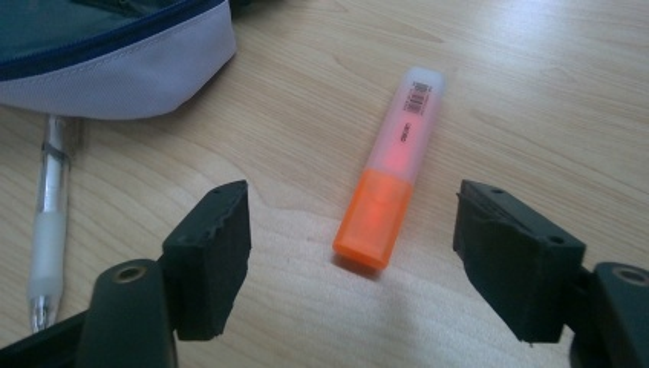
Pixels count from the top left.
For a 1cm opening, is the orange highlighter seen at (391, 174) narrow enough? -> no
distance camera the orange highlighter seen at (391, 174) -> about 15.1cm
